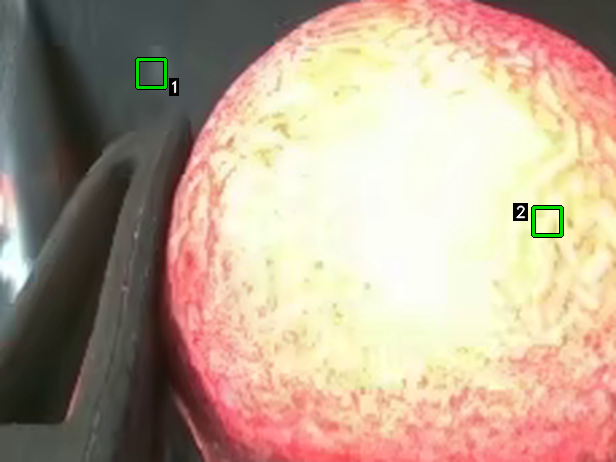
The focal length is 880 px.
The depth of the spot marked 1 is 19.9 centimetres.
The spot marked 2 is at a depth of 9.2 centimetres.
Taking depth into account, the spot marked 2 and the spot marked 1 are 12.8 centimetres apart.
